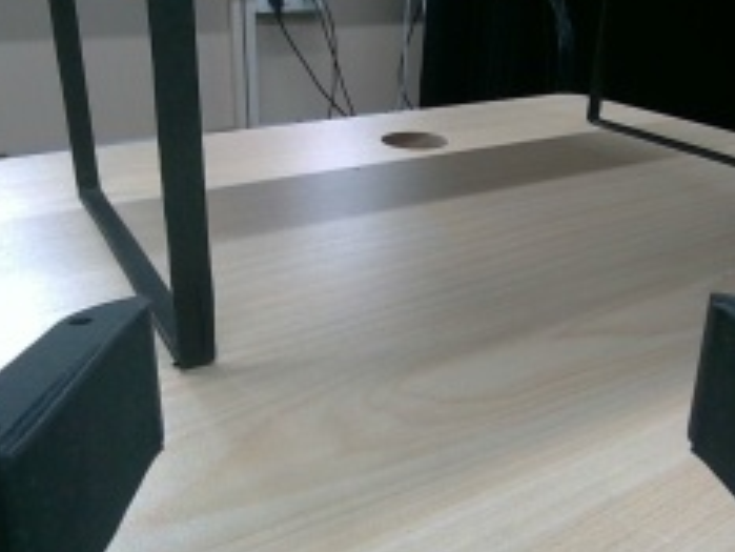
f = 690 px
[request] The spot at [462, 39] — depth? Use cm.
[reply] About 148.7 centimetres.
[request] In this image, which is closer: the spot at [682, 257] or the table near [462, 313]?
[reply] The table near [462, 313].
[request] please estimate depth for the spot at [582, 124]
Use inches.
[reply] About 28.4 inches.
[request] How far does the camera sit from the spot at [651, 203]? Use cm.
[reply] About 50.5 centimetres.
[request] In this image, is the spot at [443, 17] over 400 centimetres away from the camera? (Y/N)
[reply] N.
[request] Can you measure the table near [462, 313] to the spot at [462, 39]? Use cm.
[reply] About 127.5 centimetres.
